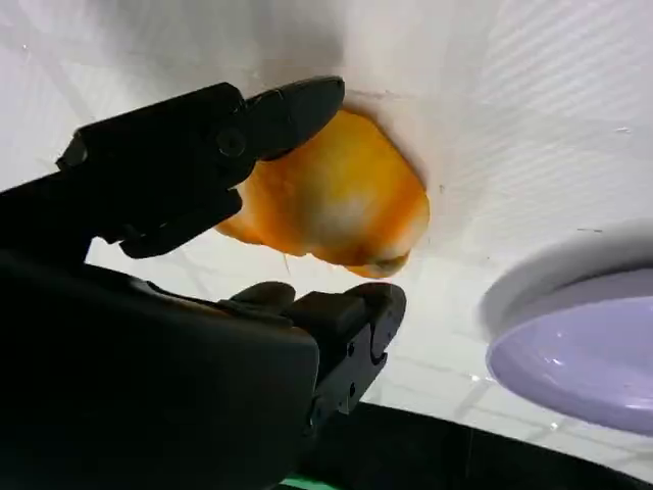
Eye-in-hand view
The front-to-back separation from pixel (212,34) back to pixel (42,138) is 8.5 cm.
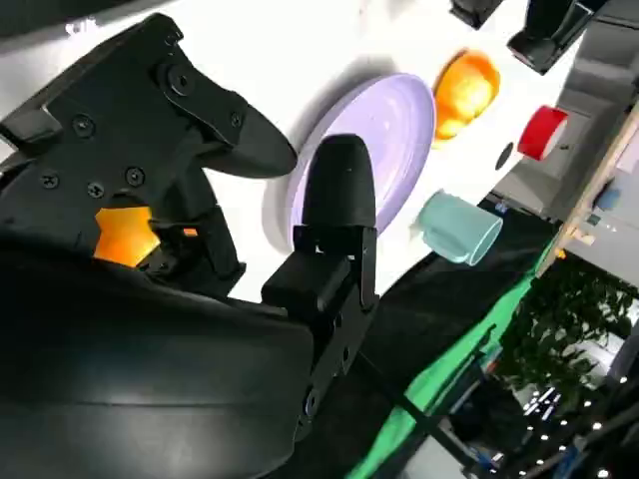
The front-to-back separation from pixel (390,147) back to pixel (585,71) is 125.6 cm.
